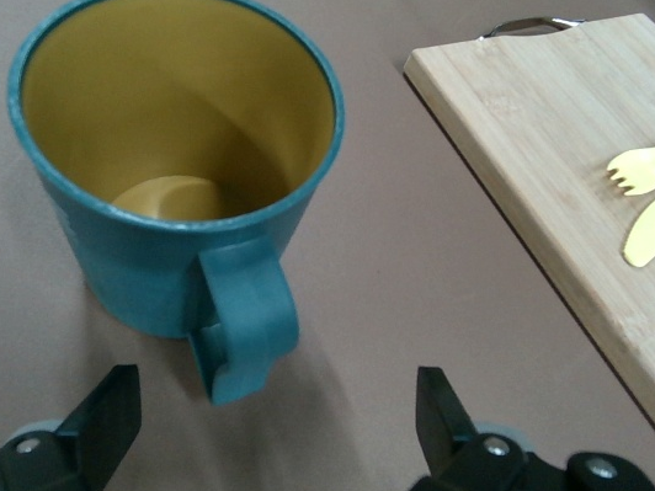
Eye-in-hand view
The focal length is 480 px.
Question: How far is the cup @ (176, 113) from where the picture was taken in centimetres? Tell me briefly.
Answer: Roughly 18.0 centimeters from the viewpoint.

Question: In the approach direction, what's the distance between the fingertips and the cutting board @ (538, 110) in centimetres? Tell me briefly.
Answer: 12.9 centimeters in the pointing direction.

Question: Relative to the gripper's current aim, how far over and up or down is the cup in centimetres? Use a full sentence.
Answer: Move 3.9 centimeters left and 9.9 centimeters up to align with the cup.

